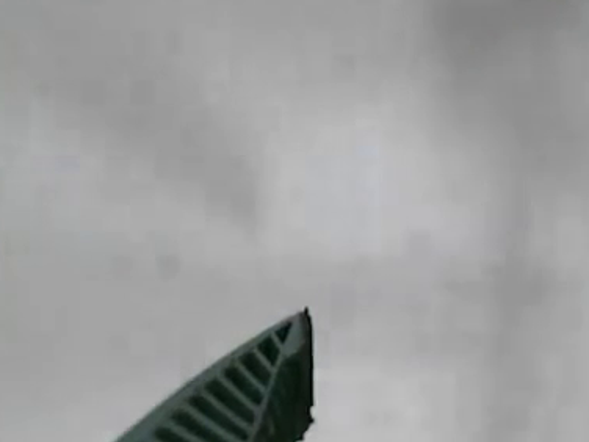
Point (456,398) is further than point (386,119) by how much? [mm]
Answer: 33 millimeters.
Pick the nearer of point (199,35) and point (417,329).
Answer: Point (199,35), it seems.
how far is point (417,329) from point (265,19) in real life
[mm]
Answer: It's about 71 millimeters.
Estimate the camera's range to point (237,35). [mm]
Answer: The depth is 121 millimeters.
depth from camera for point (209,88)
[mm]
Answer: 126 millimeters or so.
